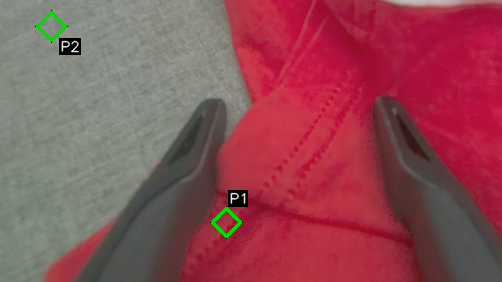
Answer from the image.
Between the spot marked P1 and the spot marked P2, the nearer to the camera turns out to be the spot marked P1.
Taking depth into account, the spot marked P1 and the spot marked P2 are 8.6cm apart.
